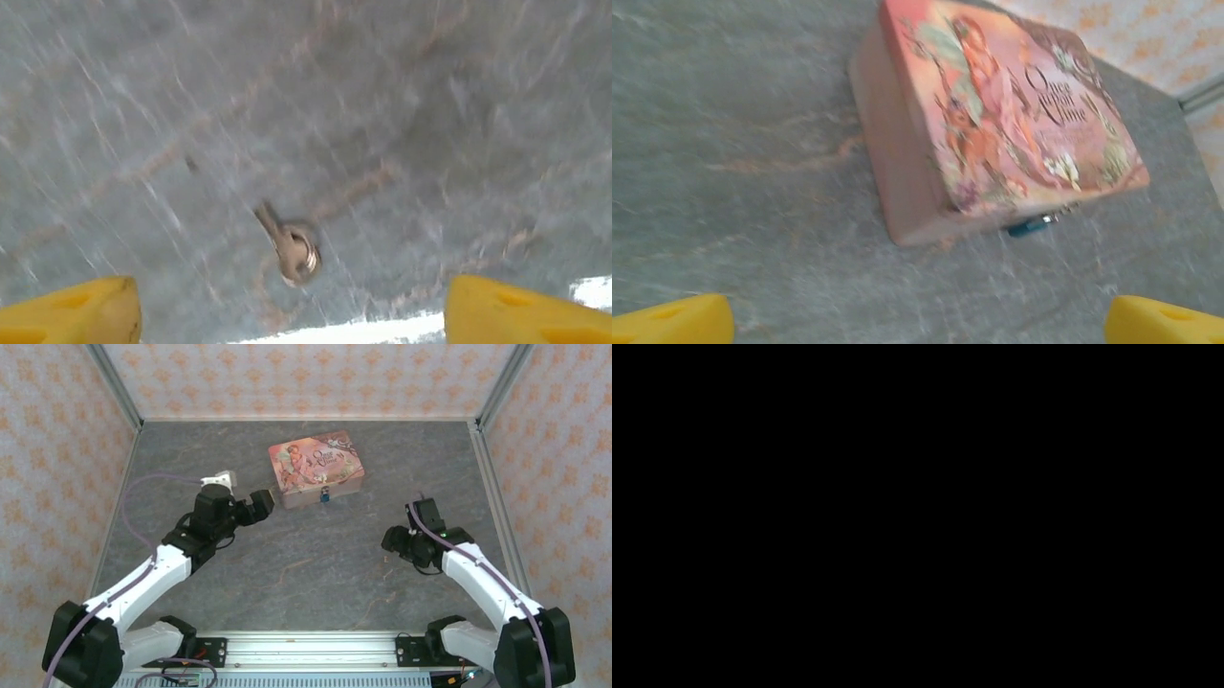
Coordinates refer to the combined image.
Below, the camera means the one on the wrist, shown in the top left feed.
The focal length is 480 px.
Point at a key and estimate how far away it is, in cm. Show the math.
Pixel: (292, 248)
Edge pixels: (275, 247), (309, 232)
Size in pixels = sqrt((309 - 275)^2 + (247 - 232)^2) = 37 px
Actual size ≈ 1.3 cm
Depth = focal length * actual size / size in pixels = 480 * 1.3 / 37 = 16.9 cm
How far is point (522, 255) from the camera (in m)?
0.14
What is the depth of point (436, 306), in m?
0.15
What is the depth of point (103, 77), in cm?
18.2
